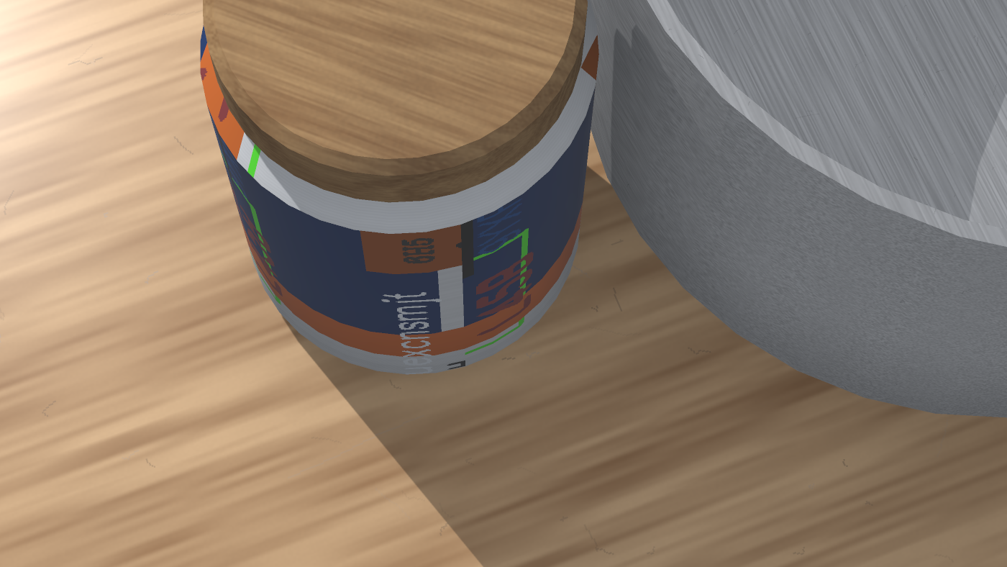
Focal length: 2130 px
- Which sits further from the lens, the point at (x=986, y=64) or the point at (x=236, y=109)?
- The point at (x=986, y=64).
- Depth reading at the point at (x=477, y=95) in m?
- 0.337m.
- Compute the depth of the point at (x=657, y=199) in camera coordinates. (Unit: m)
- 0.412m.
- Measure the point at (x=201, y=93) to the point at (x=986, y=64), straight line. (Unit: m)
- 0.166m.
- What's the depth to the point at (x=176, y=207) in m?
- 0.440m.
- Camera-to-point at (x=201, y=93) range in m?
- 0.449m.
